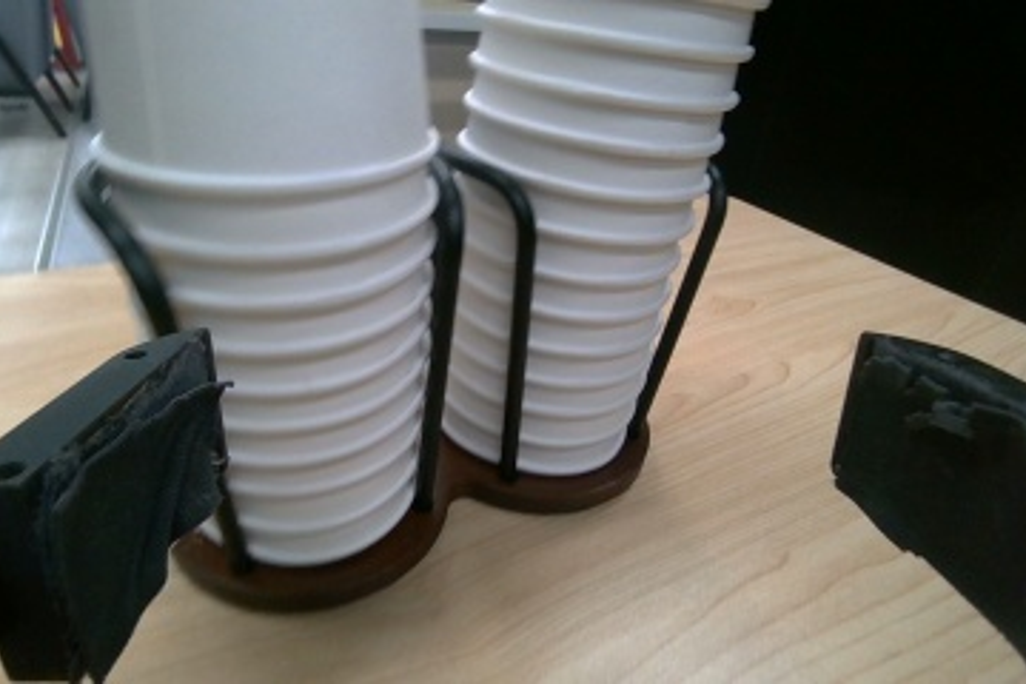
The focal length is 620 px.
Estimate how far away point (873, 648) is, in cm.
20.6
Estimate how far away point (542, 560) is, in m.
0.23
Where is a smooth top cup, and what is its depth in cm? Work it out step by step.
Pixel: (269, 89)
Opposite edges: (95, 91), (426, 91)
Apparent size = 426 - 95 = 331 px
Physical size ≈ 7.4 cm
Distance = focal length * physical size / apparent size = 620 * 7.4 / 331 = 13.9 cm
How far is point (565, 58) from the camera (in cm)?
17.1
